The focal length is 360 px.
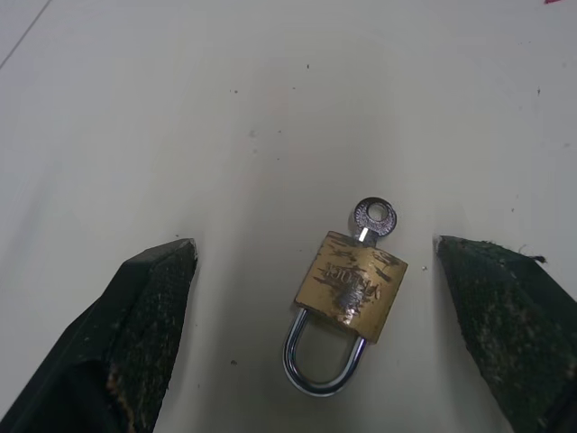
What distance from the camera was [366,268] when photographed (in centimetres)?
9.2

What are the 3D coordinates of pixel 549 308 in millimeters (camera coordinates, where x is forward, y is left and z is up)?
(62, -46, -16)

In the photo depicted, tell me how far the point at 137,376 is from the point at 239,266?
0.155 ft

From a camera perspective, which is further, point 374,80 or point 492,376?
point 374,80

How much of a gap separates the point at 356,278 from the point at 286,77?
0.085m

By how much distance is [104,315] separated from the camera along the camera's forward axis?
6.4cm

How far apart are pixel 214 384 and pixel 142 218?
58 mm

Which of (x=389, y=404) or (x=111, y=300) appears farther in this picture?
(x=389, y=404)

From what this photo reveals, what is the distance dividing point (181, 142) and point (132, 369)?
86 mm

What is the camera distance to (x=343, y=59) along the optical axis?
0.136m

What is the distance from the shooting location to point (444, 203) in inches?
4.31

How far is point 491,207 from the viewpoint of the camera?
107mm

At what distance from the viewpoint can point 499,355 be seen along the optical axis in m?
0.072

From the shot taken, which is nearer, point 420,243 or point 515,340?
point 515,340

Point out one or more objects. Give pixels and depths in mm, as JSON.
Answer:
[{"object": "silvery shackle", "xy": [323, 360], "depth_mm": 96}, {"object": "brass padlock", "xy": [352, 287], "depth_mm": 91}, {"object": "key", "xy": [373, 218], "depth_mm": 103}]

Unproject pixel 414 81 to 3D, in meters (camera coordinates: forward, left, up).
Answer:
(0.128, -0.045, 0.049)

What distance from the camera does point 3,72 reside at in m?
0.165

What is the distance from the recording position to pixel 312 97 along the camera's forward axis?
0.429 ft
